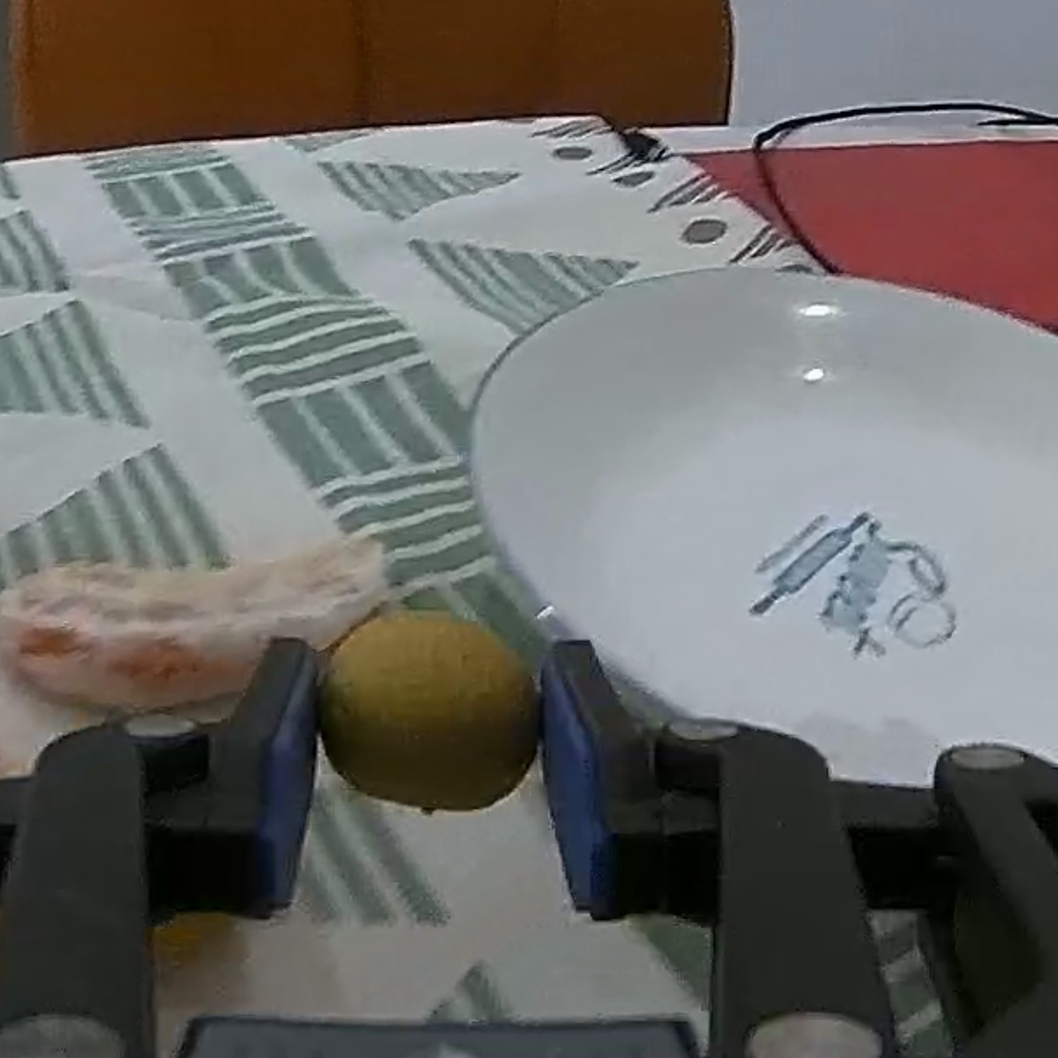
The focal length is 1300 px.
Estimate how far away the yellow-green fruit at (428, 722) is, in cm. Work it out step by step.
Actual size ≈ 2.3 cm
Opposite edges: (424, 808), (435, 613)
Apparent size = √((435 − 424)² + (808 − 613)²) = 195 px
Depth = focal length × actual size / apparent size = 1300 × 2.3 / 195 = 15.3 cm
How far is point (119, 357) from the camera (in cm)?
37.5
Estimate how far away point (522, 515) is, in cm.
27.8
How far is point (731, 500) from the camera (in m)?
0.330
